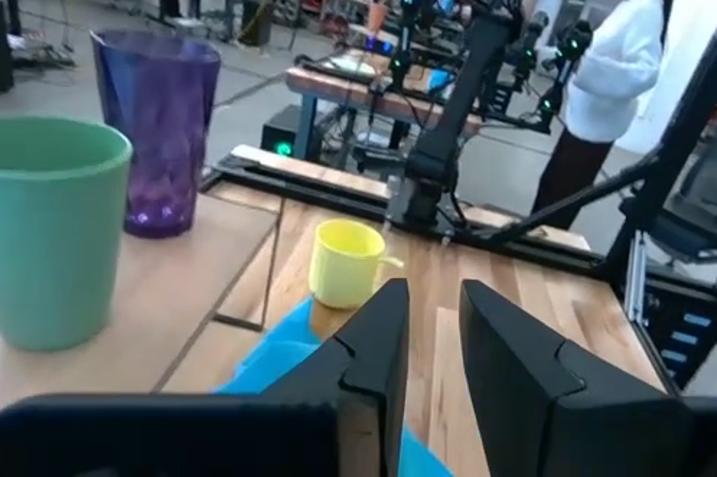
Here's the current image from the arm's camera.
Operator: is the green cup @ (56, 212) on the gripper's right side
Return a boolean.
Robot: false
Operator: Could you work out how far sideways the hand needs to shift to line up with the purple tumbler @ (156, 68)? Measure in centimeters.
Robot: left by 18 cm
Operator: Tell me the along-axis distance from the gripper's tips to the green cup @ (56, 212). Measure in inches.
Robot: 4 in
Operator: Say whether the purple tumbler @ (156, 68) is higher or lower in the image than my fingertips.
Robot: higher
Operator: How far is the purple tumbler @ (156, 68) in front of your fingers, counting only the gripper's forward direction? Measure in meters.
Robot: 0.24 m
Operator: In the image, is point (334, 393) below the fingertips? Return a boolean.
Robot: true
